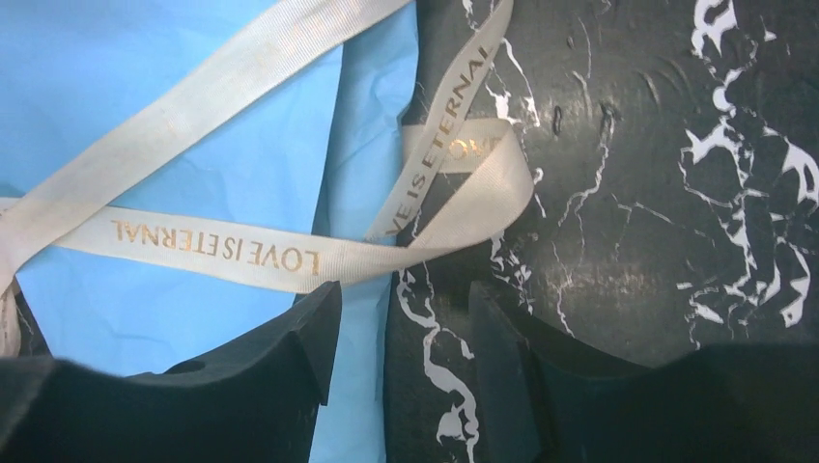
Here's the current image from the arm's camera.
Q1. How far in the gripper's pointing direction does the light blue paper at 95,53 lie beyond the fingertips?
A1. 98 mm from the fingertips.

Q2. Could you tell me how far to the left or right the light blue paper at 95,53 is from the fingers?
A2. It's 130 mm to the left.

